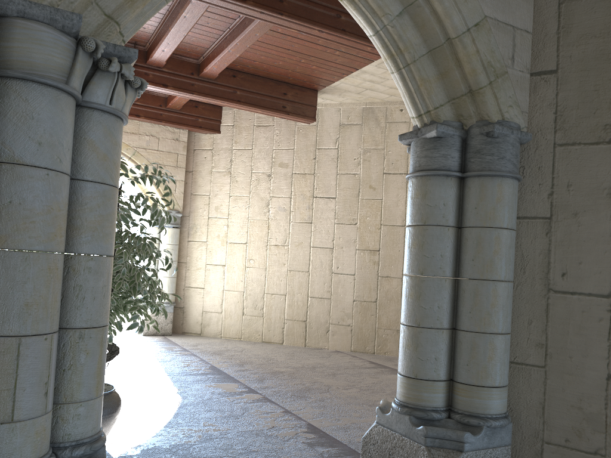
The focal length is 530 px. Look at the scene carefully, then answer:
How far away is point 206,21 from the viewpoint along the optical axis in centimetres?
500

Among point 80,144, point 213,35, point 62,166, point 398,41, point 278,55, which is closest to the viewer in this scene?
point 62,166

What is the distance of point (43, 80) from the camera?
4.73 feet

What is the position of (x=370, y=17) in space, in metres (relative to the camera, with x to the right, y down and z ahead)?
(0.28, -1.02, 2.27)

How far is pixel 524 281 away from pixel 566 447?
0.75m

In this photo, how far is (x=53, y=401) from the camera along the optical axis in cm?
162

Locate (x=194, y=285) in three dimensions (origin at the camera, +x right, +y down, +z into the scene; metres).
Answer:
(-1.61, 0.47, 7.67)

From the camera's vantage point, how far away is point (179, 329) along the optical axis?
770 cm

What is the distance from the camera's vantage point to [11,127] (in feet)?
4.65

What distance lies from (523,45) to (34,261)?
2.22 meters

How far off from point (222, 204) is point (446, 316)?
5.62 meters

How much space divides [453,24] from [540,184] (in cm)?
83

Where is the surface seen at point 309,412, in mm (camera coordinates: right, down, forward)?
(33, 1174, 3905)

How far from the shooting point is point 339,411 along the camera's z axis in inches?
157

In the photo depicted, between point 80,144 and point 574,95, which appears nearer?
point 80,144

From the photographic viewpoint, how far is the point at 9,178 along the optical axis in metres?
1.42

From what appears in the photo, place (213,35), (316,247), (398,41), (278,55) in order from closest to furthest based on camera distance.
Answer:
(398,41), (213,35), (278,55), (316,247)

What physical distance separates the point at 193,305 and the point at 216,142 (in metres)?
2.39

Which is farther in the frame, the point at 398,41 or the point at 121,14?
the point at 398,41

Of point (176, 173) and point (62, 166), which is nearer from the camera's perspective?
point (62, 166)

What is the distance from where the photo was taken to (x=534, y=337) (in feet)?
7.97

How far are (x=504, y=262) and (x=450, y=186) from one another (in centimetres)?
41

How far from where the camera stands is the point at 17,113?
1.42m
